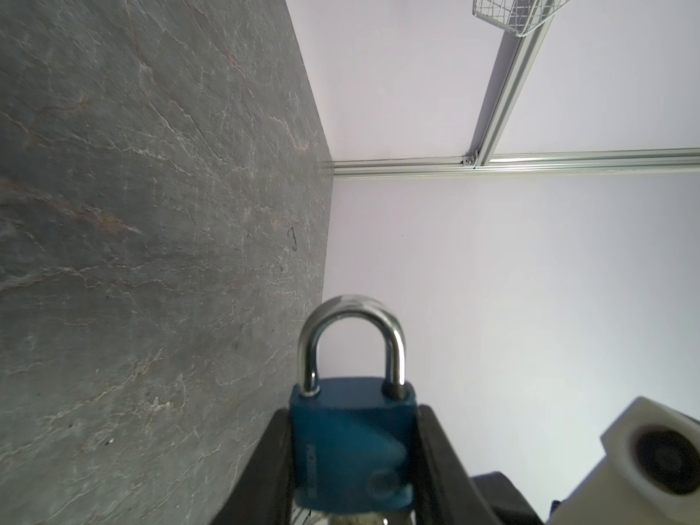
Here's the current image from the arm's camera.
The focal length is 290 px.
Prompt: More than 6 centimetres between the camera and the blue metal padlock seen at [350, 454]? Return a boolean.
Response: True

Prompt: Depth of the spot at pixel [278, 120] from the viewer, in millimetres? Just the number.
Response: 416

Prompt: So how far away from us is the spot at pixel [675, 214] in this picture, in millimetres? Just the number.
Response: 699

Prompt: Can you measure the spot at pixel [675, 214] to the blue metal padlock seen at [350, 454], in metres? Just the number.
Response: 0.993

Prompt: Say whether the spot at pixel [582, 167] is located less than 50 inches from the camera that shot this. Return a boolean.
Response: True

